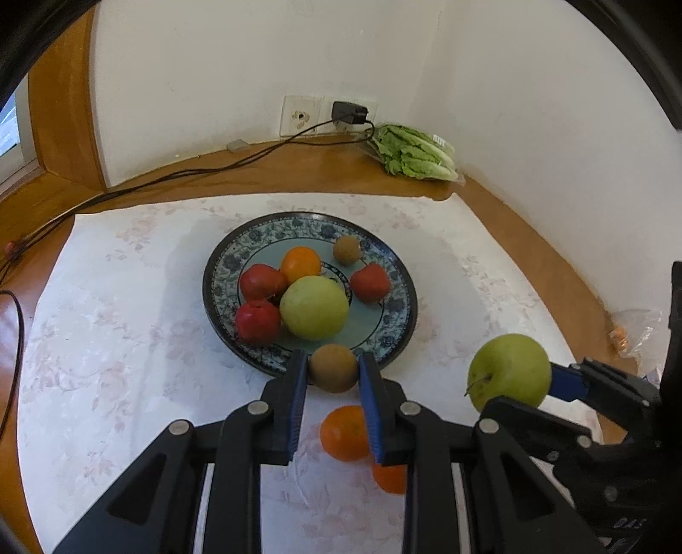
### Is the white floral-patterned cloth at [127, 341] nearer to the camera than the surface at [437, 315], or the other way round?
the white floral-patterned cloth at [127, 341]

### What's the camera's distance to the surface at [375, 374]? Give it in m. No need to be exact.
roughly 0.10m

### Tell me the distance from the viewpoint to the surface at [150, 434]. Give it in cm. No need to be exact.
roughly 12cm

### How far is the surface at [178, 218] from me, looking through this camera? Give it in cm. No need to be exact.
roughly 25cm

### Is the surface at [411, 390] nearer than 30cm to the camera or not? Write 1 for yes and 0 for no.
1

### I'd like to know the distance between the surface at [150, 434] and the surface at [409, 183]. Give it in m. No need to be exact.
roughly 0.49m

